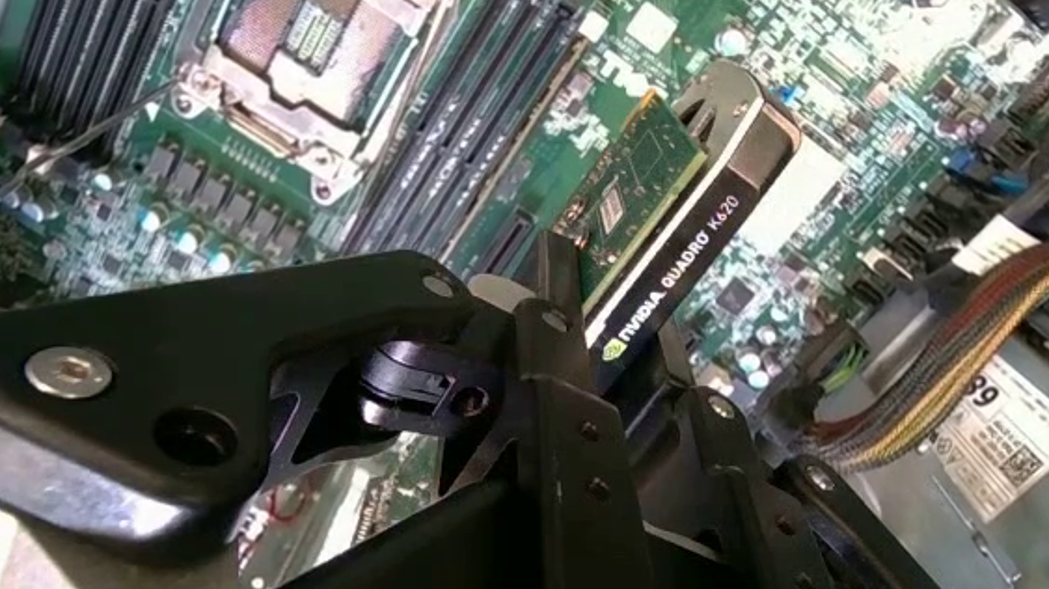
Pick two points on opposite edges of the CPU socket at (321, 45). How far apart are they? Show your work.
Real size ≈ 6.9 cm
Edge pixels: (222, 1), (414, 87)
Apparent size = √((414 - 222)² + (87 - 1)²) = 210 px
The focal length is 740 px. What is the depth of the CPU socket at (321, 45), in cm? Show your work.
Distance = focal length · real size / apparent size = 740 · 6.9 / 210 = 24.3 cm
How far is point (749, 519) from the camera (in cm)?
9.2
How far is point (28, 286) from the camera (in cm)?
29.1
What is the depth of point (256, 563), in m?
0.270
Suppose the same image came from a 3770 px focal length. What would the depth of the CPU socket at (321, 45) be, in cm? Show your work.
Distance = focal length · real size / apparent size = 3770 · 6.9 / 210 = 123.9 cm
